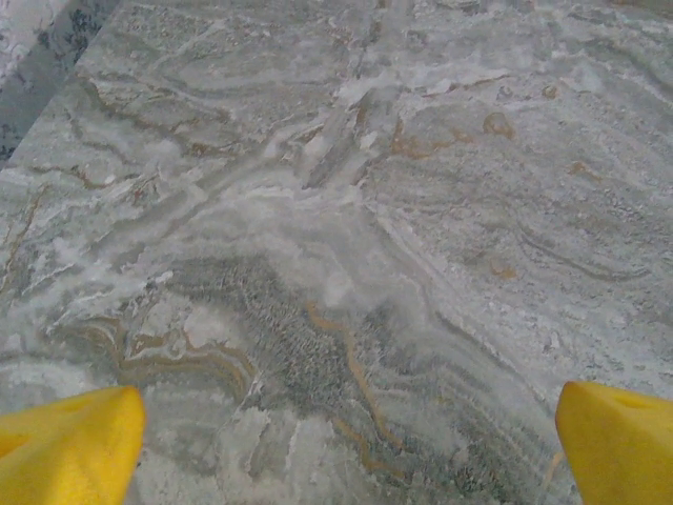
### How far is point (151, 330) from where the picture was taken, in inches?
About 6.4 in

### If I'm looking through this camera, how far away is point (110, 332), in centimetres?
About 16.4 cm

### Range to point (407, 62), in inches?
About 8.5 in

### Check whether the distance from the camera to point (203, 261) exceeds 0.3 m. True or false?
False

